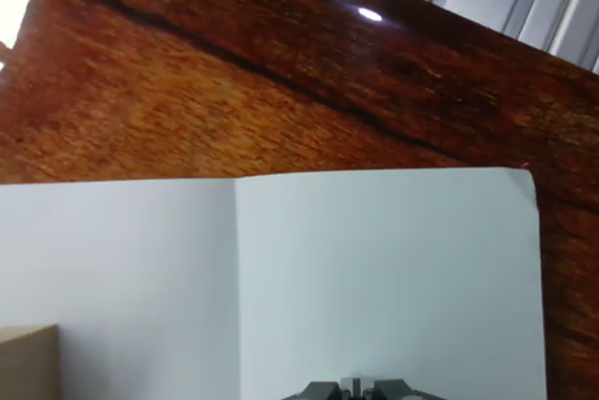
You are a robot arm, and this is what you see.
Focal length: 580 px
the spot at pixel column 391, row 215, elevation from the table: 0.0 in
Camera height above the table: 11.3 in
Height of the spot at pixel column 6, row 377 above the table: 1.7 in
